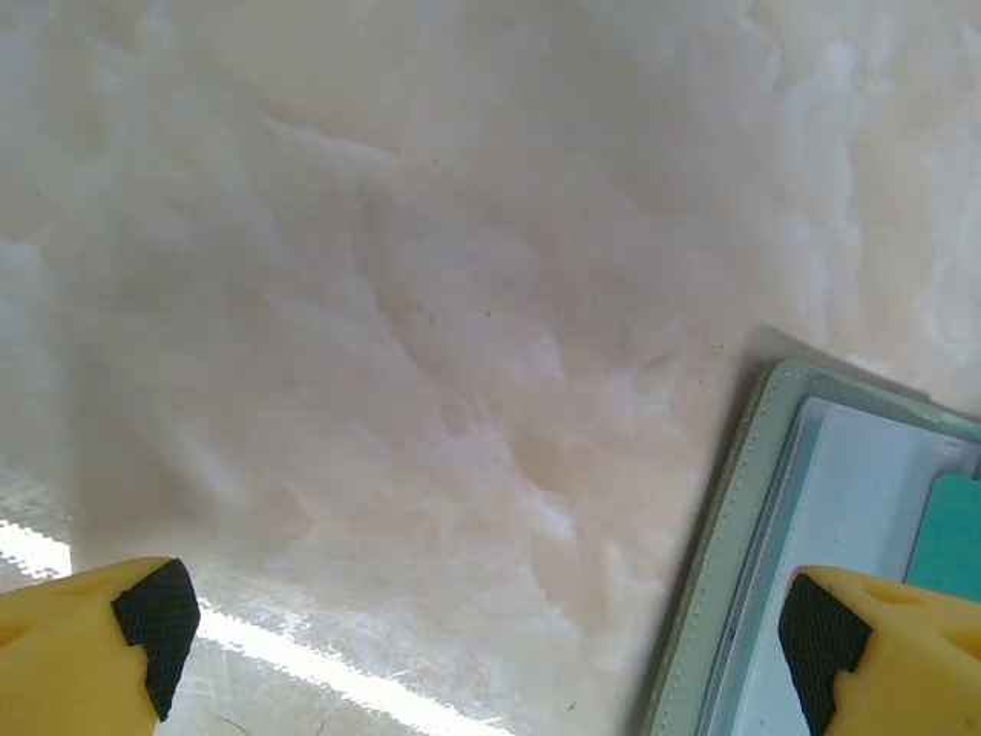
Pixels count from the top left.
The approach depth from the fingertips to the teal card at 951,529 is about 49 mm.
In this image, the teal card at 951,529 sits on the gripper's right.
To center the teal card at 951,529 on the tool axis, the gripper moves 117 mm to the right and 29 mm down.
